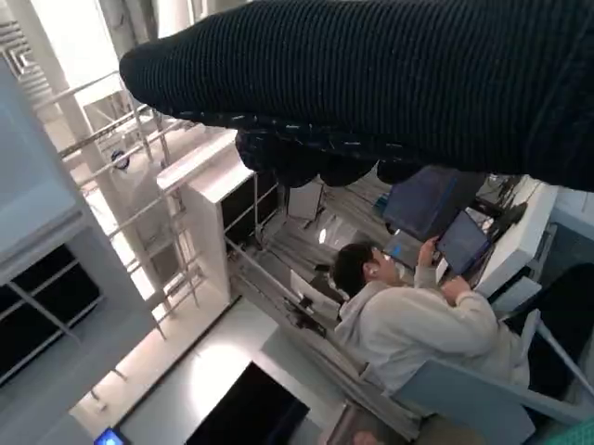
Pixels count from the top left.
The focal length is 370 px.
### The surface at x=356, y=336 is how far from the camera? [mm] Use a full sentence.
Looking through the camera, the surface at x=356, y=336 is about 1172 mm away.

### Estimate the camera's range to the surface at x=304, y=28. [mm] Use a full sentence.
From the lens, the surface at x=304, y=28 is about 66 mm away.

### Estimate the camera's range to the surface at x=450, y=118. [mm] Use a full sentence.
Relative to the camera, the surface at x=450, y=118 sits at a depth of 60 mm.

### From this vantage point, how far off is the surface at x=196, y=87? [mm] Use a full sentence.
The camera's distance to the surface at x=196, y=87 comes out to 78 mm.

